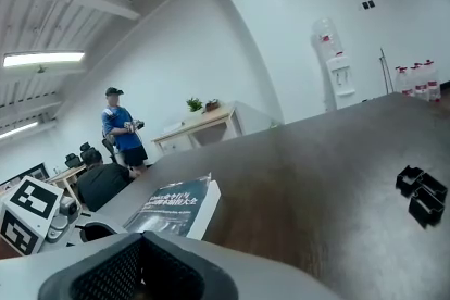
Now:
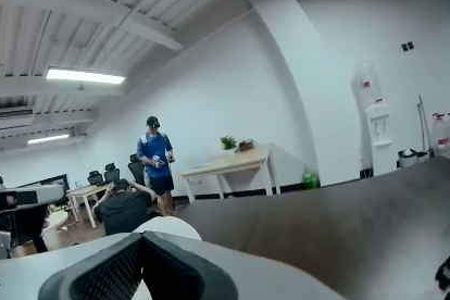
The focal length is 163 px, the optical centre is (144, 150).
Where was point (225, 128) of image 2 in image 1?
[190, 91]
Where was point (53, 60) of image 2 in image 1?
[8, 47]
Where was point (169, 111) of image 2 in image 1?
[132, 81]
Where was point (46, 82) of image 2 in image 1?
[4, 70]
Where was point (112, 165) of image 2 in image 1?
[86, 145]
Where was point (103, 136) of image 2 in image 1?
[73, 117]
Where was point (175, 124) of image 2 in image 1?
[138, 94]
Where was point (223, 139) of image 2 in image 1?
[189, 102]
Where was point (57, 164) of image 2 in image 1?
[32, 155]
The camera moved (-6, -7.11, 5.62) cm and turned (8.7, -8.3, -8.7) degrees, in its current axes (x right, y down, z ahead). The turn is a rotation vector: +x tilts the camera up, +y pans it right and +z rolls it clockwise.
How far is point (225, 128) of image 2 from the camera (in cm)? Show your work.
In image 1: (190, 91)
Lens distortion: too large to triangulate
Depth by eye ≈ 239.2 cm
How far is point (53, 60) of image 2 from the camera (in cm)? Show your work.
In image 1: (8, 47)
Lens distortion: too large to triangulate
Depth by eye ≈ 226.9 cm
